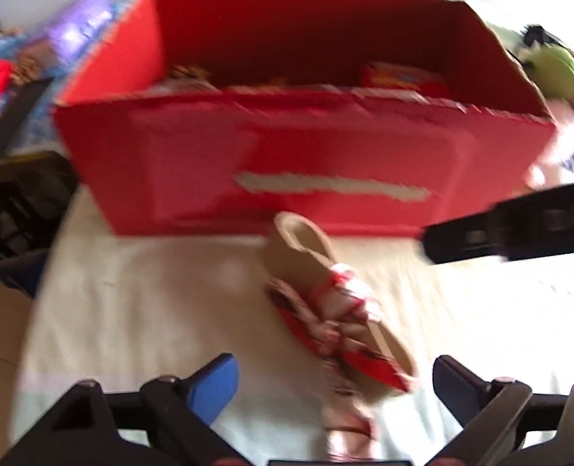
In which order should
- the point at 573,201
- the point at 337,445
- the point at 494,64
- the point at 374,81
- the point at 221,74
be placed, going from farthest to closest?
1. the point at 221,74
2. the point at 374,81
3. the point at 494,64
4. the point at 337,445
5. the point at 573,201

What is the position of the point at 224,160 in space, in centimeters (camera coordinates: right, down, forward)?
(-3.6, -4.2, 20.9)

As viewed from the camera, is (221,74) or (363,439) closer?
(363,439)

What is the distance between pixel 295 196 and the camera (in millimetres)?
236

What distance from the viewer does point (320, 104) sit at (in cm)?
17.3

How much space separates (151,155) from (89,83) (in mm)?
78

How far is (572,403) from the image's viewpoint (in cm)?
6.3

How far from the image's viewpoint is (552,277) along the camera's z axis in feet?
0.851

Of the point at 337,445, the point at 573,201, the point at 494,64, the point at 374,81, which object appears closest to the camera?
the point at 573,201

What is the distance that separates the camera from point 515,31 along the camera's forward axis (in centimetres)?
54.0

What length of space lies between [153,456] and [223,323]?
184 millimetres

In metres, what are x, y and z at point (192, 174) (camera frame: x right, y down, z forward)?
(-0.058, -0.036, 0.219)

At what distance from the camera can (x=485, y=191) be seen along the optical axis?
224 millimetres

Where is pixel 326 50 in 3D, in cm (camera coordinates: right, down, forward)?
(3.4, -18.3, 33.8)

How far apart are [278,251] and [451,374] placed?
0.141 metres

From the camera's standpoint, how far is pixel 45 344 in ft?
0.749

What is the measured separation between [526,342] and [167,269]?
0.276m

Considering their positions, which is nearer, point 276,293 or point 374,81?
point 276,293

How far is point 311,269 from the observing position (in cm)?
21.8

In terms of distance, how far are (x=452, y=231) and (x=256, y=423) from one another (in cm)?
15.9

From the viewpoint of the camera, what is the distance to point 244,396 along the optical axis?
0.213 metres

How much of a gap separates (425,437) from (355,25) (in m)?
0.350

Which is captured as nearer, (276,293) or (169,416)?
(169,416)
